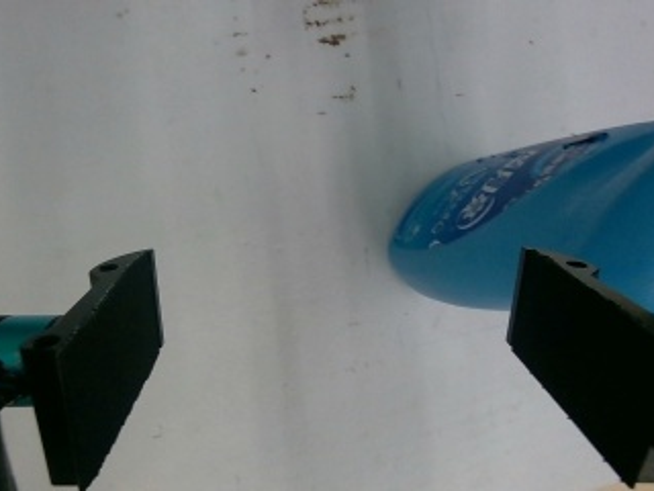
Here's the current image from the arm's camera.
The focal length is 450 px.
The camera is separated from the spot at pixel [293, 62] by 256 mm.
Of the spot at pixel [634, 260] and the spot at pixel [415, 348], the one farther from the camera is the spot at pixel [415, 348].
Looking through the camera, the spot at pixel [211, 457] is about 250 mm away.
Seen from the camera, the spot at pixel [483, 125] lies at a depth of 285 mm.
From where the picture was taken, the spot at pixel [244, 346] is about 253 mm away.
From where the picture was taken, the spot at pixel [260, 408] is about 257 mm away.
